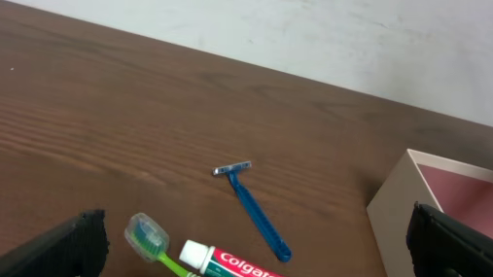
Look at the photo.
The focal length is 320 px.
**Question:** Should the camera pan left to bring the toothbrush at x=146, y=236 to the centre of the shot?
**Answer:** Yes

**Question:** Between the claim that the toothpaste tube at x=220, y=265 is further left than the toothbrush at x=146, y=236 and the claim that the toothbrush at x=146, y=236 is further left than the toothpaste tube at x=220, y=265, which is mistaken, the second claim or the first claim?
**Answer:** The first claim

